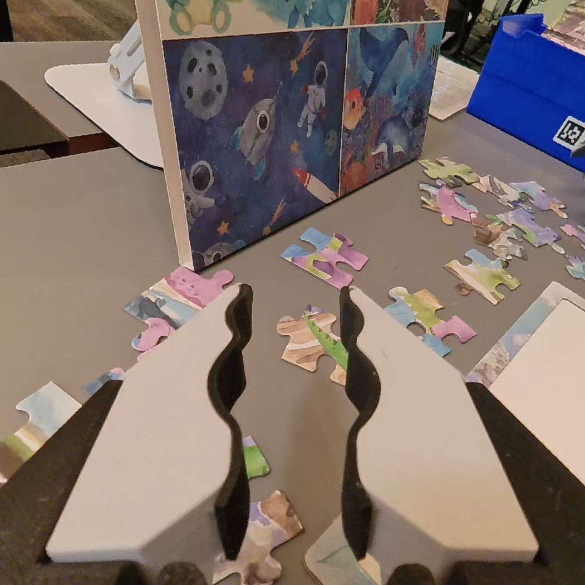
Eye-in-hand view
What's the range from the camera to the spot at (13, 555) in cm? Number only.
6.0

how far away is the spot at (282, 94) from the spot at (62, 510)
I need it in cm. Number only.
25.1

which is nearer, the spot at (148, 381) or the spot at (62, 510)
spot at (62, 510)

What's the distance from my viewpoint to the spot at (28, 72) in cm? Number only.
38.3

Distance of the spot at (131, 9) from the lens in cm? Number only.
277.2

